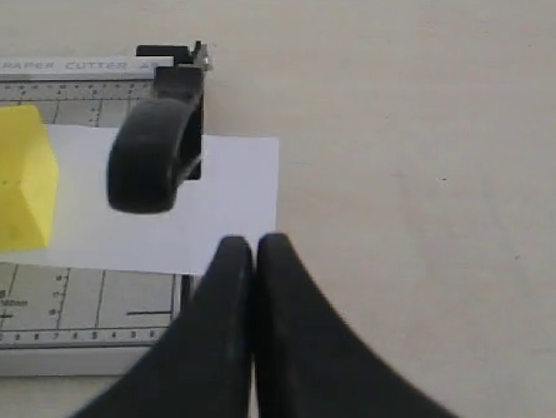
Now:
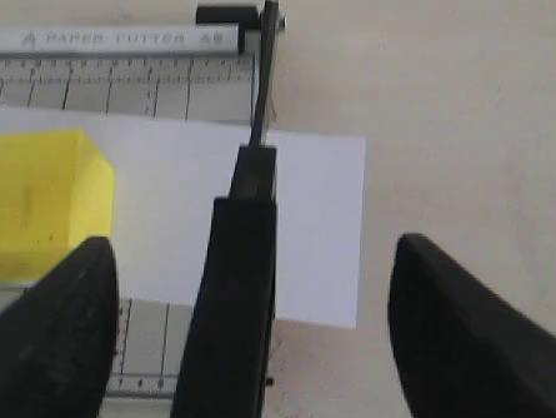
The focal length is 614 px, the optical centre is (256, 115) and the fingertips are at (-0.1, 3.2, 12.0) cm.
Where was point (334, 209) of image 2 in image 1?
[254, 189]
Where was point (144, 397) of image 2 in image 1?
[78, 347]
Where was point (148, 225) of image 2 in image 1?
[88, 210]
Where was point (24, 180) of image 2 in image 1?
out of view
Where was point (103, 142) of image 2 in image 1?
[49, 145]
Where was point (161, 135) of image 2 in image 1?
[103, 139]
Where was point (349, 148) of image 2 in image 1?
[265, 145]
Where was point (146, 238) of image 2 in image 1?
[87, 219]
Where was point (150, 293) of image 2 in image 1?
[88, 264]
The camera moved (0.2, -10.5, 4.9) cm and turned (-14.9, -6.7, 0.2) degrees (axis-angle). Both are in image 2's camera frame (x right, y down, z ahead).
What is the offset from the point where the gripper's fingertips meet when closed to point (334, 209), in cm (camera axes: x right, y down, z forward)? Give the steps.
Same point in image 1: (254, 189)
Lens distortion: small
Without the rotation = (254, 189) rotated by (14.9, 6.7, -0.2) degrees = (327, 28)
Shift in y = 28 − 209 = -181 px
Pixels from centre = 28 − 115 = -87 px
Depth = (focal length × move down − pixels from centre × move ahead) / shift = (614 × (-10.5) − (-87) × 4.9) / (-181) = (-6447 − (-426.3)) / (-181) = -6020.7 / (-181) = 33.3 cm
Right of the camera = (x − centre x) × depth / focal length = (334 − 256) × 33.3 / 614 = 4.2 cm
Down from the camera = (y − centre y) × depth / focal length = (209 − 115) × 33.3 / 614 = 5.1 cm
Offset = (right, down, depth) − fingertips = (4.2, 5.1, 33.3) − (-0.1, 3.2, 12.0) = (4.3, 1.9, 21.3) cm
Between the fingers? no
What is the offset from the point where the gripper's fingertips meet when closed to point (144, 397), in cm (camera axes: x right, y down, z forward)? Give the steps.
Same point in image 1: (78, 347)
Lens distortion: small
Without the rotation = (78, 347) rotated by (14.9, 6.7, -0.2) degrees = (162, 174)
Shift in y = 174 − 397 = -223 px
Pixels from centre = 174 − 115 = 59 px
Depth = (focal length × move down − pixels from centre × move ahead) / shift = (614 × (-10.5) − 59 × 4.9) / (-223) = (-6447 − 289.1) / (-223) = -6736.1 / (-223) = 30.2 cm
Right of the camera ≈ -5.5 cm
Down from the camera ≈ 13.7 cm
Offset = (right, down, depth) − fingertips = (-5.5, 13.7, 30.2) − (-0.1, 3.2, 12.0) = (-5.4, 10.5, 18.2) cm
Between the fingers? no
